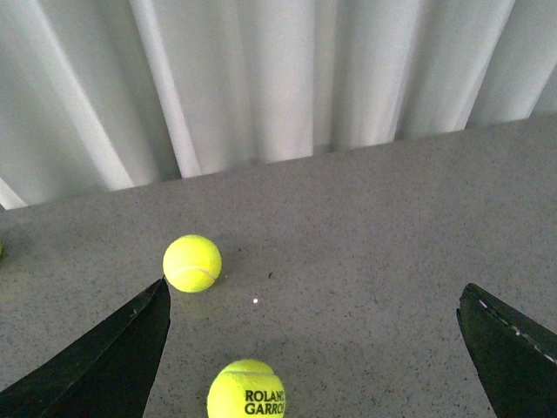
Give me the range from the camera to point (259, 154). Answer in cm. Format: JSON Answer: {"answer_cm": 62.0}
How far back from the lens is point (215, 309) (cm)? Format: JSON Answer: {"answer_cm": 40.7}
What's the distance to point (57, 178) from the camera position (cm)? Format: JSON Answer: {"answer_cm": 55.5}
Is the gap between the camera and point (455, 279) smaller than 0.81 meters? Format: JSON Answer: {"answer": true}
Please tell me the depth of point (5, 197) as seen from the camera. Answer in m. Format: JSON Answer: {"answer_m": 0.532}
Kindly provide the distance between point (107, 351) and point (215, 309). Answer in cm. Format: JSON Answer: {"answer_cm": 34.8}
